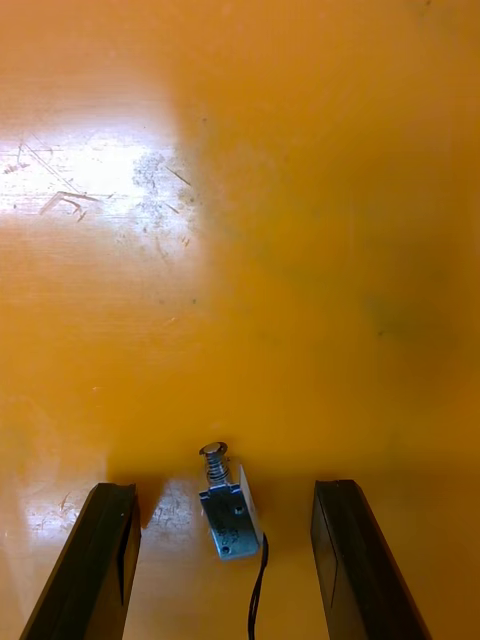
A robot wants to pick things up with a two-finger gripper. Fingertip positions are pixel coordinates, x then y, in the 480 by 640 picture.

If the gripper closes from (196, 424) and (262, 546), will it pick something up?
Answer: No

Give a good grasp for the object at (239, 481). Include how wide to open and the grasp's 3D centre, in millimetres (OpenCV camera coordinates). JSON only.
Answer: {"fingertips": [[165, 506], [293, 474]], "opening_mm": 34, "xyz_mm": [0, 46, 101]}

